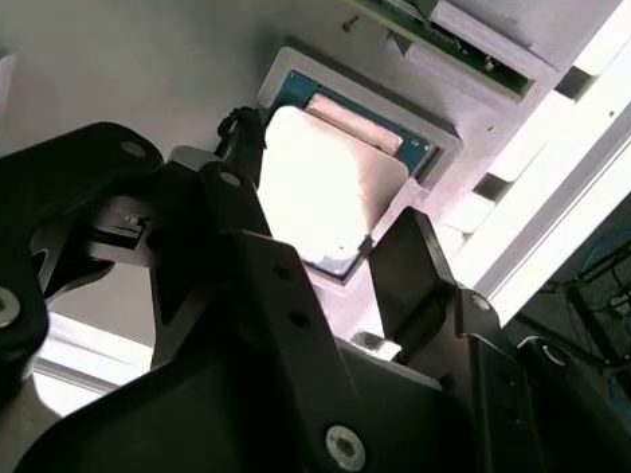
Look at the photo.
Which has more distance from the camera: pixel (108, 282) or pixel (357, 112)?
Pixel (108, 282)
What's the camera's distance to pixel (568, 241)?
Around 7.5 inches
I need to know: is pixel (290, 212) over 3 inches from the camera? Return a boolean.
True
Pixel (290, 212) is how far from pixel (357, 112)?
Around 1.4 inches
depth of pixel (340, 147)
Around 5.8 inches
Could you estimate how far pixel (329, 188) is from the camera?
Around 6.1 inches
